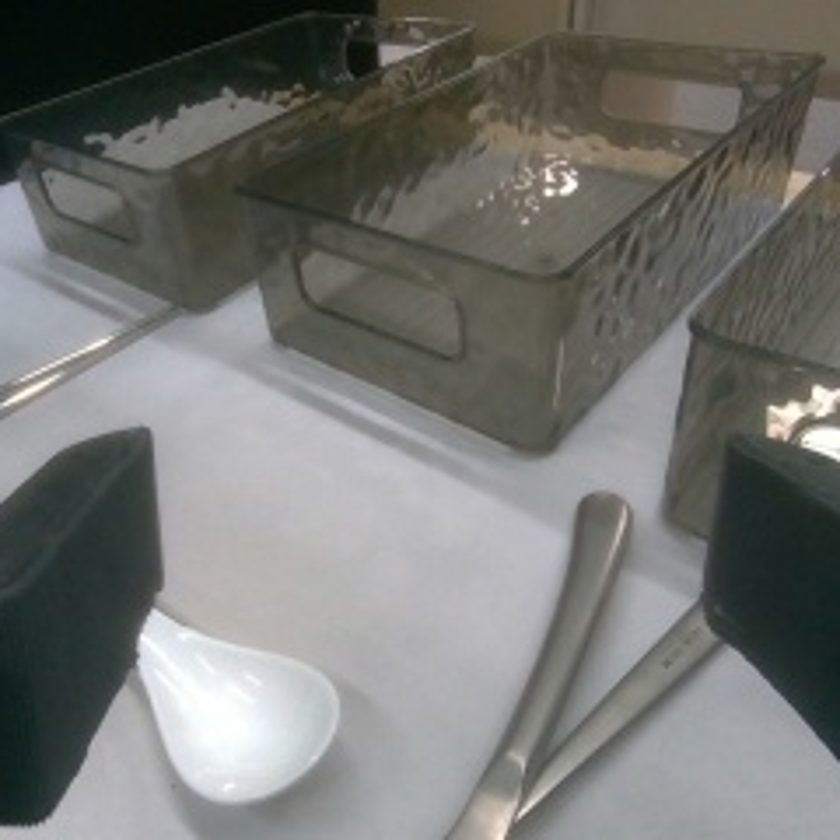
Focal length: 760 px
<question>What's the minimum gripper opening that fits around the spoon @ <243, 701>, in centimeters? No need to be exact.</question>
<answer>4 cm</answer>
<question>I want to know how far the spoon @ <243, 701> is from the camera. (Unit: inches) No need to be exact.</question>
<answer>9 in</answer>
